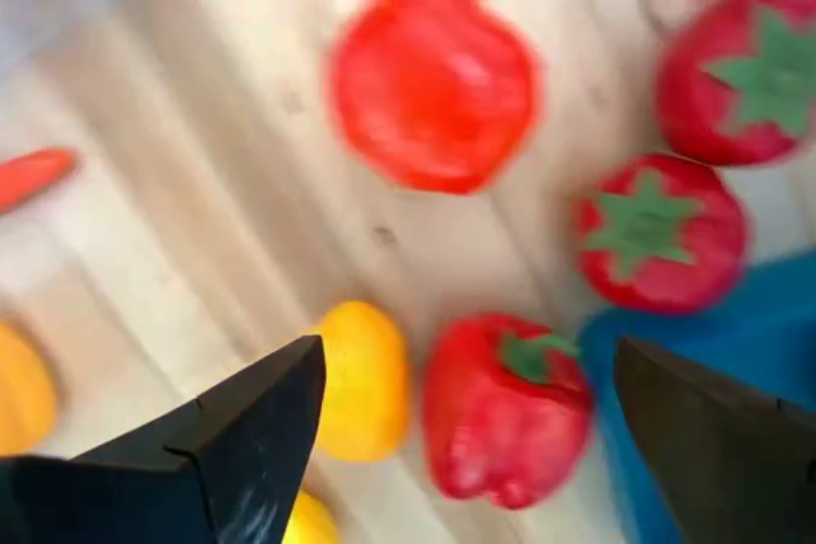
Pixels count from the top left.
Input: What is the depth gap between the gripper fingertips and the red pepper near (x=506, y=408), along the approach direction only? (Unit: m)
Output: 0.072 m
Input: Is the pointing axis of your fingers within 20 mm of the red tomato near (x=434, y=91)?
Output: no
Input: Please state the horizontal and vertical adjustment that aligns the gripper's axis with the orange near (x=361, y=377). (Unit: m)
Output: 0.038 m to the left, then 0.062 m down
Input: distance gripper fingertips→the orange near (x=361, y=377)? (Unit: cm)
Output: 11.6 cm
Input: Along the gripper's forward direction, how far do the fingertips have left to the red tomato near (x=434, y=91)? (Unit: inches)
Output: 3.5 in
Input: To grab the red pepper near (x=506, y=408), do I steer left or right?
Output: right
